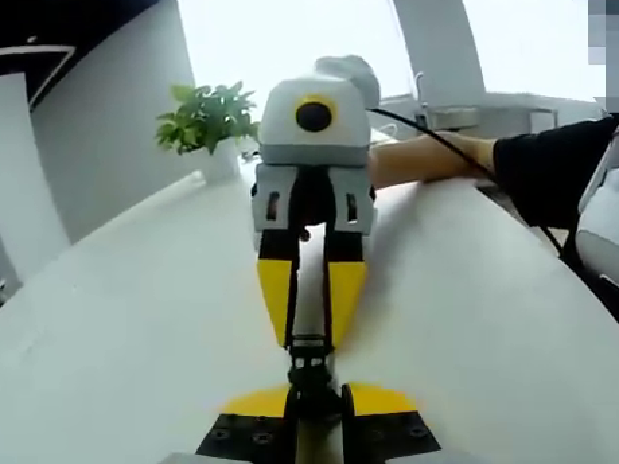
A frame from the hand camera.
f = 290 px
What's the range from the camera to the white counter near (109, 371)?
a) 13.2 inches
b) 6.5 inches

b

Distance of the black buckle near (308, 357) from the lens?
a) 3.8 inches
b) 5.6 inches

b

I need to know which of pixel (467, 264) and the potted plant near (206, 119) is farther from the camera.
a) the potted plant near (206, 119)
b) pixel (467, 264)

a

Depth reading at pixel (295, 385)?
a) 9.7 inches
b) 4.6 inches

b

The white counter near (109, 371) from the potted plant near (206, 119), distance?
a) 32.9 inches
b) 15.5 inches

a

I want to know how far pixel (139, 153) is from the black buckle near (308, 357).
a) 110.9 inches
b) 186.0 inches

a

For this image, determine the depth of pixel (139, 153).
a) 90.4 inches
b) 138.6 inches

a

